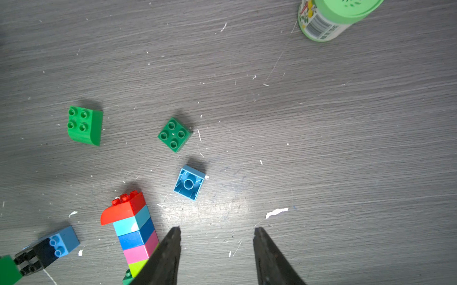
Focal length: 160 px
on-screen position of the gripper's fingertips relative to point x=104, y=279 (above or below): above
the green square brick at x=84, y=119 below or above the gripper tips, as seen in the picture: above
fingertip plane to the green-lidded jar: 141 mm
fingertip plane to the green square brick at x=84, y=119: 137 mm
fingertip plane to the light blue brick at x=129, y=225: 79 mm
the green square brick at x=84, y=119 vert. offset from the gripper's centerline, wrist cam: 21 mm up
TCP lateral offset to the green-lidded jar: 108 mm to the right
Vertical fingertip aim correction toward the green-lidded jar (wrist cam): up
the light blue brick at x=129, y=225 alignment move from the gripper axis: 120 mm to the left; 93 mm down
